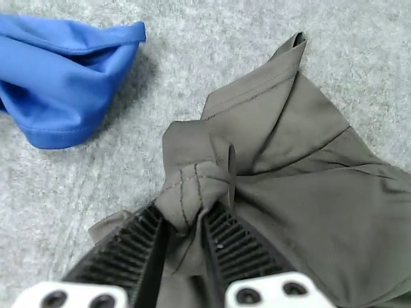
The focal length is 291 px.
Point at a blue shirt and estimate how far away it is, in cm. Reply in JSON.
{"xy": [61, 73], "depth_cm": 17.9}
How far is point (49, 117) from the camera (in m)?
0.20
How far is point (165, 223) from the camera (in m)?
0.11
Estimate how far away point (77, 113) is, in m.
0.19
